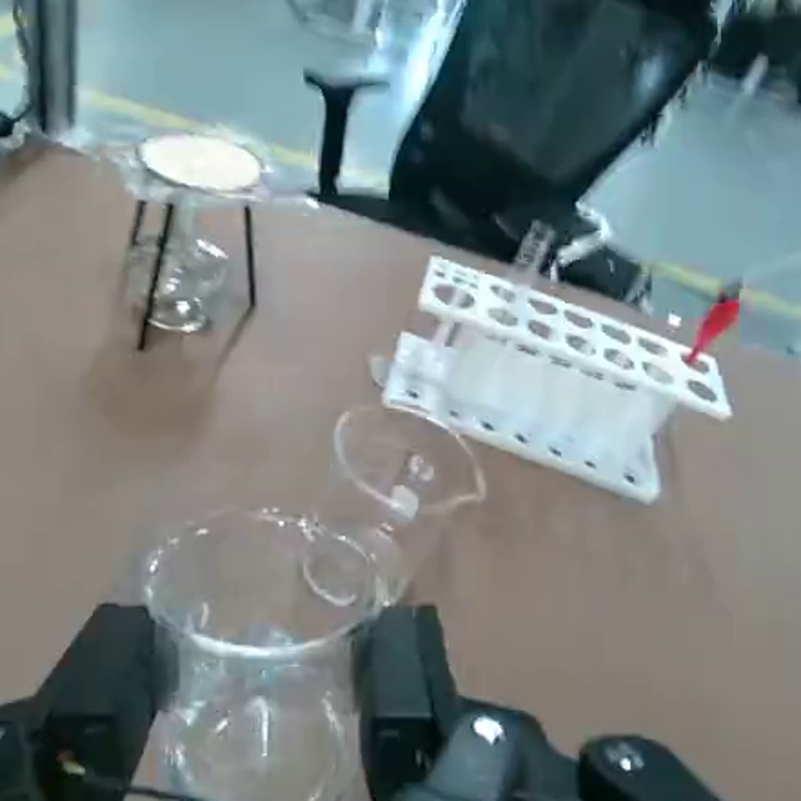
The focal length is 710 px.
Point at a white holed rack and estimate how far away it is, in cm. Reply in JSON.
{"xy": [560, 385], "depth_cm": 51.9}
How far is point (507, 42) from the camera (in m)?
1.352
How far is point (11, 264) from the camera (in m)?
0.566
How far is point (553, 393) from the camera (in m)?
0.526
